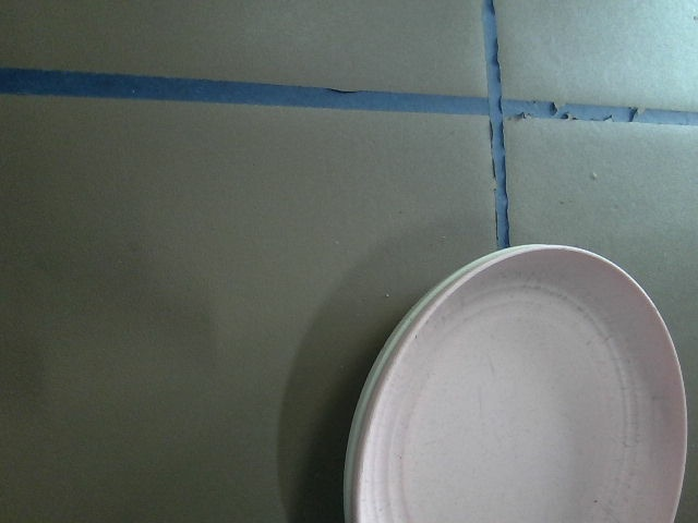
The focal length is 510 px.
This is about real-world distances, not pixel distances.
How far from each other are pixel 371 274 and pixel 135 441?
5.15 inches

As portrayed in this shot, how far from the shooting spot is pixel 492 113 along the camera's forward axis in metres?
0.291

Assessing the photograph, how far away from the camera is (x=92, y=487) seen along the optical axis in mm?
205

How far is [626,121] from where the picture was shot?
34.0 centimetres

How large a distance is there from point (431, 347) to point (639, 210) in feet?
0.646

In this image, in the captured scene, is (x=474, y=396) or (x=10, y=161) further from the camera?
(x=474, y=396)

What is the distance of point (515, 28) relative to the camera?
0.297 m

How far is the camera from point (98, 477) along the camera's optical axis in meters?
0.206

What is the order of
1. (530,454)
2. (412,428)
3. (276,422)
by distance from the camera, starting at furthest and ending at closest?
(530,454)
(412,428)
(276,422)

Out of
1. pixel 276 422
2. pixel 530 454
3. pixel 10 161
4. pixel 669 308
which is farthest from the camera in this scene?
pixel 669 308

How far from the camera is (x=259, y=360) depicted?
23.4cm

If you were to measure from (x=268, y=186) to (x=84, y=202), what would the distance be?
0.077 meters

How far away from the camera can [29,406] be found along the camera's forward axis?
0.195 meters

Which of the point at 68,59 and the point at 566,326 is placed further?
the point at 566,326

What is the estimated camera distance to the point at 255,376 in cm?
23.4

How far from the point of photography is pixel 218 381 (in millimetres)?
226

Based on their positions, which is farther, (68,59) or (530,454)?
(530,454)

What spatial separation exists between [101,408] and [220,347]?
52 mm

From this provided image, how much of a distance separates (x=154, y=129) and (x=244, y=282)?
0.249 feet

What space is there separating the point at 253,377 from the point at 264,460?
0.130ft

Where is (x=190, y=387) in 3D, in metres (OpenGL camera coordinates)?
(-0.069, -0.054, -0.221)

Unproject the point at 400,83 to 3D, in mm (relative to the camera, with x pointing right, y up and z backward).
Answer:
(27, 94, -264)

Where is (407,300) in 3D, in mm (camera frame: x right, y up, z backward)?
(31, -19, -268)
